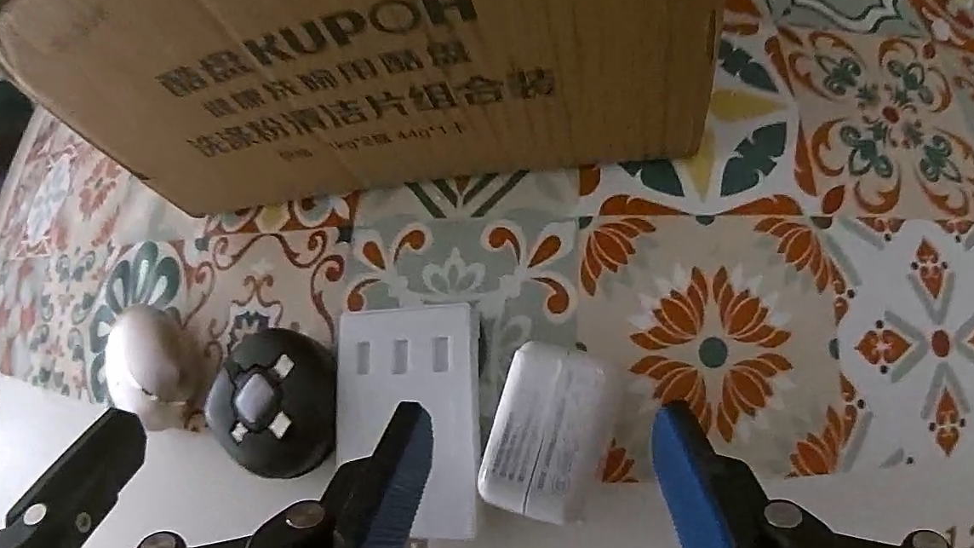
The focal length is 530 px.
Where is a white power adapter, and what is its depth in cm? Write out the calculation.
Position in the image: (550, 431)
Edge pixels: (526, 518), (577, 349)
Apparent size = √((577 - 526)² + (518 - 349)²) = 177 px
Physical size ≈ 4.3 cm
Distance from the camera = focal length × physical size / apparent size = 530 × 4.3 / 177 = 12.9 cm
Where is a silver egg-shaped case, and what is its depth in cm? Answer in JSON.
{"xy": [151, 366], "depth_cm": 16.9}
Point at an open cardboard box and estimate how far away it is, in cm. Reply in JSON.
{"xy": [396, 18], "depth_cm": 11.6}
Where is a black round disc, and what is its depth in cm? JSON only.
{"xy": [269, 415], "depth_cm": 15.4}
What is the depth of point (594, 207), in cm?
18.8
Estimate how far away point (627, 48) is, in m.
0.129
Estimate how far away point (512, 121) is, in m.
0.161
